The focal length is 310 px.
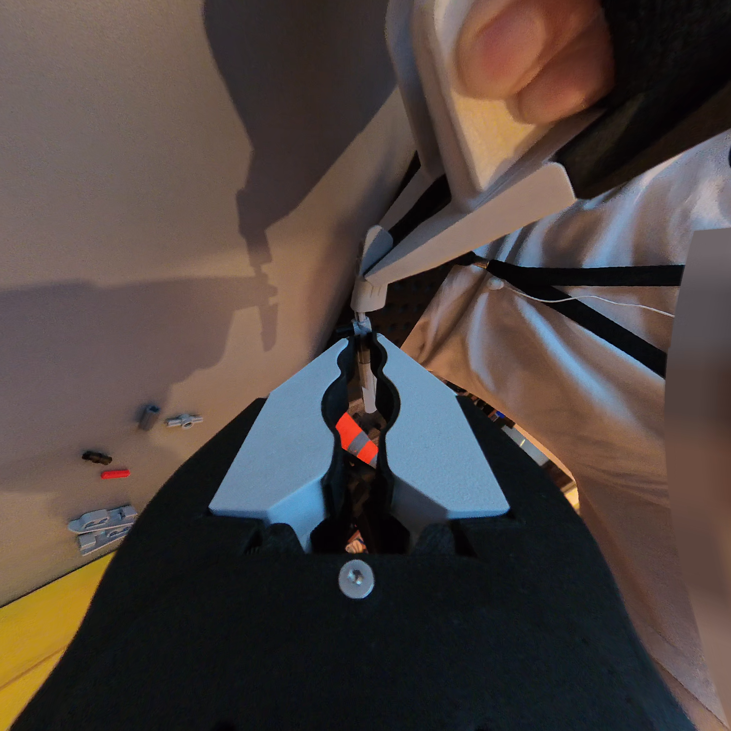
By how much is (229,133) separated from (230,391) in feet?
0.522

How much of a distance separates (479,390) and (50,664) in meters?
0.431

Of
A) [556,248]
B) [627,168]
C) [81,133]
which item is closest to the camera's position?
[627,168]

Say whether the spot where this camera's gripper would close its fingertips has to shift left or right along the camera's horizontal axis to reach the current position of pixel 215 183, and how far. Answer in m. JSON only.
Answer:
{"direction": "left", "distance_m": 0.061}

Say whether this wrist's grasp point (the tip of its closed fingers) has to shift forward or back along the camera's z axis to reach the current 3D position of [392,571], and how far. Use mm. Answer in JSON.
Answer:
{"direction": "back", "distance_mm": 102}

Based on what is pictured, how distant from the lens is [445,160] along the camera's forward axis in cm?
8.4

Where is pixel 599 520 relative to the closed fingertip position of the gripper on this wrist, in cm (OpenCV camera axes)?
(24.8, 17.8, 17.1)

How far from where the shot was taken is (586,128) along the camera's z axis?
2.78 inches

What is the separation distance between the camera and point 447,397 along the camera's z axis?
0.095 m

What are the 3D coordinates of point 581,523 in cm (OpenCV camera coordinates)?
(4.3, 3.2, 6.2)

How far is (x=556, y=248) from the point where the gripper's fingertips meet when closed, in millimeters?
234

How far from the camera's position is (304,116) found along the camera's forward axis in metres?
0.130

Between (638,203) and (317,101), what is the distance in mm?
267

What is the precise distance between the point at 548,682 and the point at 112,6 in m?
0.169

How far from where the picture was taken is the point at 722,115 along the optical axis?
6.2 cm

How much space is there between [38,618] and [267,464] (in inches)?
11.87

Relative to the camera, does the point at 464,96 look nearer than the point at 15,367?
Yes

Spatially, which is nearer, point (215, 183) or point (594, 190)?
point (594, 190)

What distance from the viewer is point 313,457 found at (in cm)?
7.6

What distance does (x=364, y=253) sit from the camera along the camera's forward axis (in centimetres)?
11.7

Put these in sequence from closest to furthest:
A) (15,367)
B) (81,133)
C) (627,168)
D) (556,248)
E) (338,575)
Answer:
(338,575)
(627,168)
(81,133)
(15,367)
(556,248)

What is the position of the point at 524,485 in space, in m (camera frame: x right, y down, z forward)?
(0.036, 0.027, 0.069)

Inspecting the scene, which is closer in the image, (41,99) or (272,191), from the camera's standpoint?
(41,99)

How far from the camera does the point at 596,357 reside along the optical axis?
280mm

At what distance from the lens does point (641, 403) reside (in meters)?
0.269

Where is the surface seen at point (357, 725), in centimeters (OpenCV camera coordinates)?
(-0.1, 4.4, 3.7)

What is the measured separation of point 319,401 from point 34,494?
0.657 ft
